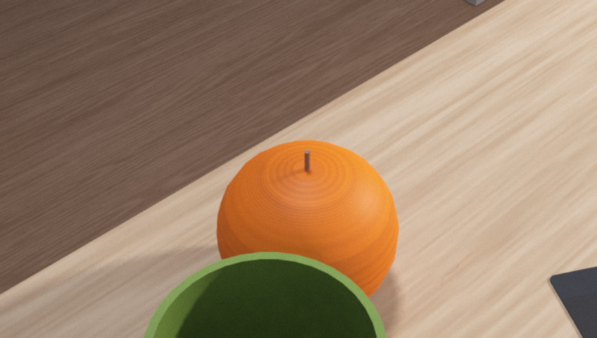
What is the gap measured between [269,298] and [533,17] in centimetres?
34.9

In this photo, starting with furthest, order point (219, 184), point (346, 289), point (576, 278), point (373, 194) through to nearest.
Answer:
point (219, 184), point (576, 278), point (373, 194), point (346, 289)

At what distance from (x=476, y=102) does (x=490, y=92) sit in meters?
0.014

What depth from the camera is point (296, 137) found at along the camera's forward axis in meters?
0.452

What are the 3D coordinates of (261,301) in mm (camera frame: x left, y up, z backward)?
(13, -47, -278)

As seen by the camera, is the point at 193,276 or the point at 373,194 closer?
the point at 193,276

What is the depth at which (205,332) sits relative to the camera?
0.276m

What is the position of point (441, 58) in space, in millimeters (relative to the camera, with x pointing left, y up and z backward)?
(-92, 71, -506)

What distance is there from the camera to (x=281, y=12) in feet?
6.380

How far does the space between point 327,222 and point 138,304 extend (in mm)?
112

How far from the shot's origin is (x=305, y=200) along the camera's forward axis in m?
0.316

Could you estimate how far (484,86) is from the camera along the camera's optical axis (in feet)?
1.591

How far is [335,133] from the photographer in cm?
45.5

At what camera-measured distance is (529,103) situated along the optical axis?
0.473 m

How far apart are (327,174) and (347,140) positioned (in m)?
0.129

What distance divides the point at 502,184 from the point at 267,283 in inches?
7.78

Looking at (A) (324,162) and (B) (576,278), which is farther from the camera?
(B) (576,278)

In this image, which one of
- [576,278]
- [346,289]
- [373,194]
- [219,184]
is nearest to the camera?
[346,289]

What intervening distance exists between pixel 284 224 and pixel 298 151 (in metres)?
0.038

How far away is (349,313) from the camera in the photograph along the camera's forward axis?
10.27 inches

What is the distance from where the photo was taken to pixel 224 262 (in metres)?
0.261

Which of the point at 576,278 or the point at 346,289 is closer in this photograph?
the point at 346,289

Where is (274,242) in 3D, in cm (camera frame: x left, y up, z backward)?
(1.0, -3.0, -31.4)
